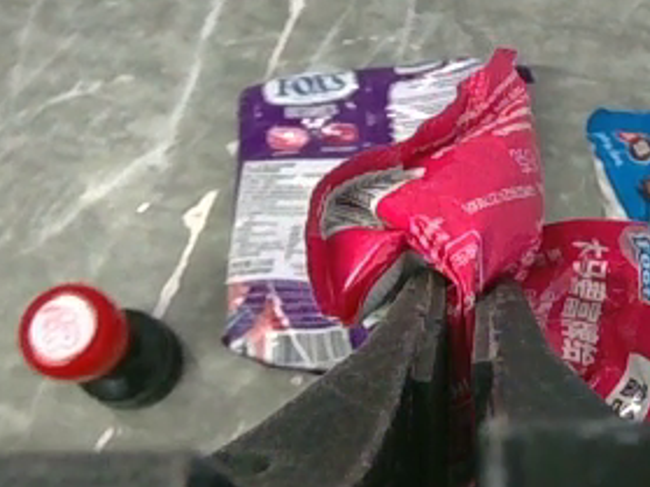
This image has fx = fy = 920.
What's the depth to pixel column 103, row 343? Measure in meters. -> About 0.354 meters.
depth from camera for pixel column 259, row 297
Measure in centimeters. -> About 39.5 centimeters.
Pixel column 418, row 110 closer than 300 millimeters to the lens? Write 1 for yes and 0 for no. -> 0
